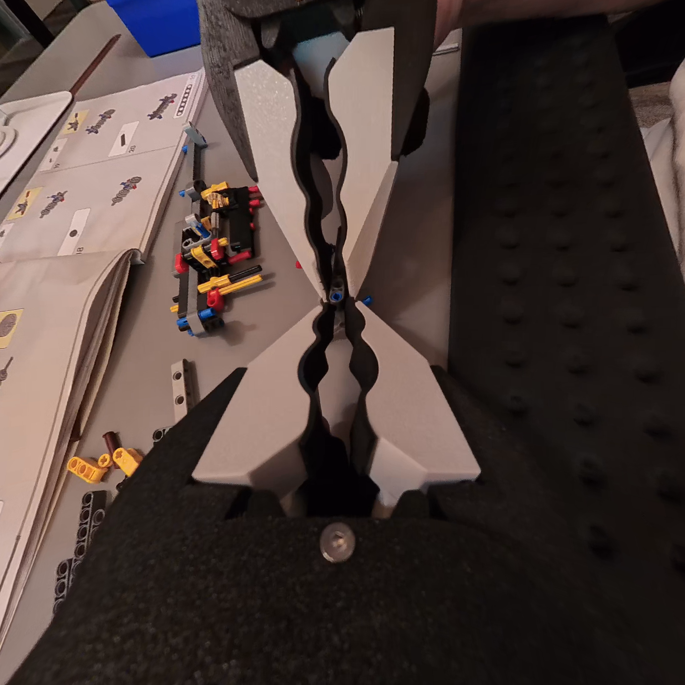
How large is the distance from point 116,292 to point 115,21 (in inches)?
23.33

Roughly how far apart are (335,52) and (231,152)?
0.189 metres

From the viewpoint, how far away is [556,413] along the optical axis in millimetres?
117

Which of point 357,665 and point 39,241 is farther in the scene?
point 39,241

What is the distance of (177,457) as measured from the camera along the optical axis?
68 mm

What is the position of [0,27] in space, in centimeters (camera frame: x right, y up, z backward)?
(-294.1, 270.8, -247.2)

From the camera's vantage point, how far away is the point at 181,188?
26.3 centimetres

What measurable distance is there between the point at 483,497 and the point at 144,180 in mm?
354

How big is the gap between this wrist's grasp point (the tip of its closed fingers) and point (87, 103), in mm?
478

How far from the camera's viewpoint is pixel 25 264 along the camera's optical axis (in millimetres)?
247

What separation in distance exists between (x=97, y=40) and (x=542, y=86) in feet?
2.193

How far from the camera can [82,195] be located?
282mm

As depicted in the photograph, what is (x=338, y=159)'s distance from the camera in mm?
242

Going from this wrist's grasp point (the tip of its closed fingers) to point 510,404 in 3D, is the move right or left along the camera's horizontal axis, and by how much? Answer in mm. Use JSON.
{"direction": "right", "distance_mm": 71}

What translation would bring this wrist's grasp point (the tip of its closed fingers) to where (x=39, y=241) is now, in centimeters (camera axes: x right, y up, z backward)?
(-28.1, 7.9, -11.4)

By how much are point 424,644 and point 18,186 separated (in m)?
0.527

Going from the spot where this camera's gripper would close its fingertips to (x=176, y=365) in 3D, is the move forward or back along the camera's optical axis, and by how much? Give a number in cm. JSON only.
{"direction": "forward", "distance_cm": 2.8}

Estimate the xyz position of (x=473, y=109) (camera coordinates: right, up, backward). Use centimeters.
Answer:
(9.1, 16.1, -19.9)

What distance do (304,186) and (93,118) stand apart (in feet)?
1.341

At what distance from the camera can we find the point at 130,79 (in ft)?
1.235

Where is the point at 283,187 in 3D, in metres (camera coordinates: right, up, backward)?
(-0.026, 0.069, -0.129)

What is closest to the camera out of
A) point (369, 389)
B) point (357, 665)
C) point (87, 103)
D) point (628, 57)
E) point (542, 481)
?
point (357, 665)

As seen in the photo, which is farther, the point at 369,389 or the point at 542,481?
the point at 369,389

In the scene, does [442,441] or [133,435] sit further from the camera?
[133,435]

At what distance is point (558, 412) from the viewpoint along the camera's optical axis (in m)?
0.117

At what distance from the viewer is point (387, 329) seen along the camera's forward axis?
0.113 meters

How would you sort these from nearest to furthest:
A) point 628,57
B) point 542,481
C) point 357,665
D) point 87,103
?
1. point 357,665
2. point 542,481
3. point 628,57
4. point 87,103
